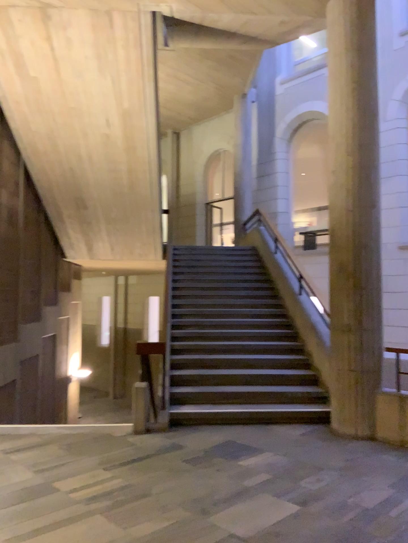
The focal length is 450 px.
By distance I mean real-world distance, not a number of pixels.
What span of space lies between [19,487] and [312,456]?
8.05ft

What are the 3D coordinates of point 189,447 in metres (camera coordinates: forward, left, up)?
(4.32, 0.13, -1.73)

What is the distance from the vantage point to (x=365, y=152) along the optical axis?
4.86 meters

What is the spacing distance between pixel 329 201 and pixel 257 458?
2700 millimetres

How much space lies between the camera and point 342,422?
15.5 feet

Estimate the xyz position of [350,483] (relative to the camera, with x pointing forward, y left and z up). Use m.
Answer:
(3.51, -1.14, -1.69)

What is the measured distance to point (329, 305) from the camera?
4.84 meters

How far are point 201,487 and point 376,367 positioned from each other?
2246 mm

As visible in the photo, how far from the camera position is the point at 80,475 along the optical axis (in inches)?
144

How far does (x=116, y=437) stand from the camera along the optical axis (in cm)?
464

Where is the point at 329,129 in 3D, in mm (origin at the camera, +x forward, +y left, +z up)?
(4977, -1384, 1496)

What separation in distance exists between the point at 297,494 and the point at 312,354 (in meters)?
1.85

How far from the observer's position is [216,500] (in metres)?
3.20

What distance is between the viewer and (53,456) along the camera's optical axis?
13.3ft

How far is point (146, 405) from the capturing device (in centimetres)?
487

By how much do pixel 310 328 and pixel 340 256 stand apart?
85 cm

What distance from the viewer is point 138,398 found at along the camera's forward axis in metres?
4.82
